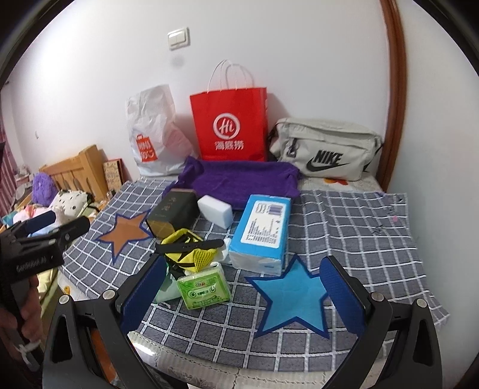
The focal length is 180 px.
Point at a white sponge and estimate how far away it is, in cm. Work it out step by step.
Pixel: (218, 212)
Endpoints: (197, 202), (232, 219)
Size in pixels = √((232 − 197)² + (219 − 202)²) = 39 px
True size ≈ 9.0 cm
Depth = focal length × true size ÷ size in pixels = 180 × 9.0 ÷ 39 = 41.5 cm
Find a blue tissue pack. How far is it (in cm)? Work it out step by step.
Pixel: (258, 242)
Endpoints: (235, 230), (287, 237)
Size in pixels = √((287 − 235)² + (237 − 230)²) = 52 px
True size ≈ 9.2 cm
Depth = focal length × true size ÷ size in pixels = 180 × 9.2 ÷ 52 = 31.8 cm
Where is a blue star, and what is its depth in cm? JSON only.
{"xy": [295, 296], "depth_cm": 26.5}
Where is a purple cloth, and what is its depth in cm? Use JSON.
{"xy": [230, 181], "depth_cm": 56.0}
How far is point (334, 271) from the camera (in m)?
0.088
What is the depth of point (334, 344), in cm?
18.9
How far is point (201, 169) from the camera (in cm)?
62.1
